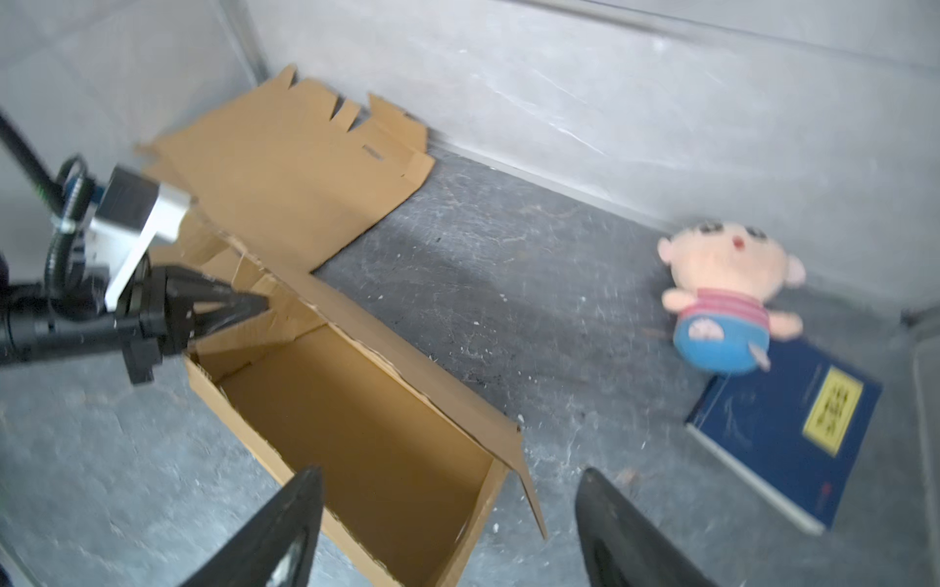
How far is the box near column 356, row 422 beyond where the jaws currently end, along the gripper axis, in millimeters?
About 203 mm.
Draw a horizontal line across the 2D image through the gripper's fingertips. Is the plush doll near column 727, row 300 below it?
No.
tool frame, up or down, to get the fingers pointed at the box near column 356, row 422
Down.
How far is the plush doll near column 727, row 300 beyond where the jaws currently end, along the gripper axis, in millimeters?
About 258 mm.
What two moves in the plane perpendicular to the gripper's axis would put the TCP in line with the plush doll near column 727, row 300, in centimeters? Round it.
31 cm right, 8 cm down.
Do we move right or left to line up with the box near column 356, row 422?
Left.
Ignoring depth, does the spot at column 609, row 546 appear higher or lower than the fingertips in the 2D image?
Lower.
